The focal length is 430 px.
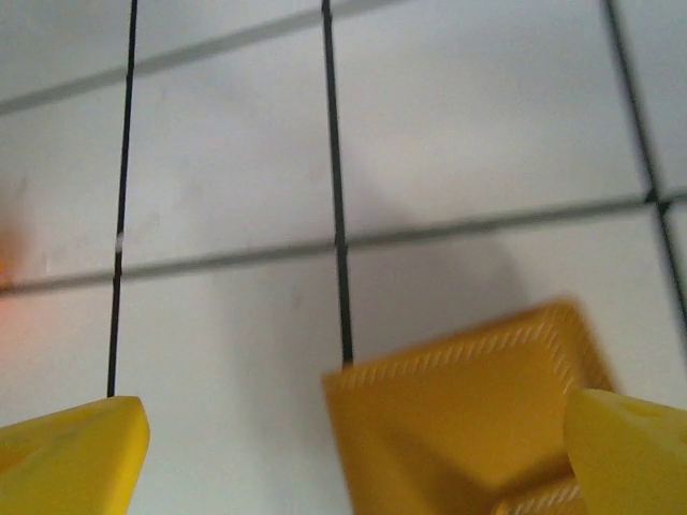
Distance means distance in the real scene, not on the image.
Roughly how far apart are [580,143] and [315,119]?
0.095 meters

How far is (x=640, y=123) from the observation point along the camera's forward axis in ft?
0.435

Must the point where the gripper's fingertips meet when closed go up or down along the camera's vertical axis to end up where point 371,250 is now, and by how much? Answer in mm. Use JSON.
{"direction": "up", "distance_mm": 38}

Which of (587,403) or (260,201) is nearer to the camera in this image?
(587,403)

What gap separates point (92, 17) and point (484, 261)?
0.233 m

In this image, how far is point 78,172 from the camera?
0.200 meters

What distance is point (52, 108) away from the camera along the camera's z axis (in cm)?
21.4

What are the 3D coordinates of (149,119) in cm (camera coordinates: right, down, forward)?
(-8.9, -6.5, 19.3)

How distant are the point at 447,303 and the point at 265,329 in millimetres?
66

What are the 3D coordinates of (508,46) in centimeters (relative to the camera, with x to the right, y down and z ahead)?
(5.9, -7.7, 15.0)

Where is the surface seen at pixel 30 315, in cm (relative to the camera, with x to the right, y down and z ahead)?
(-14.2, 2.4, 19.0)

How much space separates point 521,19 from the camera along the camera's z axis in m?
0.151

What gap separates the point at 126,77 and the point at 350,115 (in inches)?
4.70

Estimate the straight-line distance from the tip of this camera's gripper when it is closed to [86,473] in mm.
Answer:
51

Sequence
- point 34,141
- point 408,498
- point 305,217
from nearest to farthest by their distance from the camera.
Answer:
point 408,498 < point 305,217 < point 34,141

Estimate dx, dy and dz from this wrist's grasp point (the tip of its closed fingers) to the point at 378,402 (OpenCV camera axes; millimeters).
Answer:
(9, 11, 45)

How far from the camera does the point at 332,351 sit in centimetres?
14.7

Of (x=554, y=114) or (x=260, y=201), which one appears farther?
(x=260, y=201)

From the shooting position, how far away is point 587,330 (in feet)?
0.407

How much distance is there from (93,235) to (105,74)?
0.083 m

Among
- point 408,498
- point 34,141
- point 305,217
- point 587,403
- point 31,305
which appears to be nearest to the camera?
point 587,403

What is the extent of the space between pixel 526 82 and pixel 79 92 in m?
0.207

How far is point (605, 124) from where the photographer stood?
0.136m

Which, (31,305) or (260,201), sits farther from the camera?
(31,305)

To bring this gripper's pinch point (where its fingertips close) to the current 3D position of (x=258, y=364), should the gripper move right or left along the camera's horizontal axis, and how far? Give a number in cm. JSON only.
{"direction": "left", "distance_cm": 3.3}

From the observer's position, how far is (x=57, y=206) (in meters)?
0.199

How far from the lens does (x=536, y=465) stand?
12.2cm
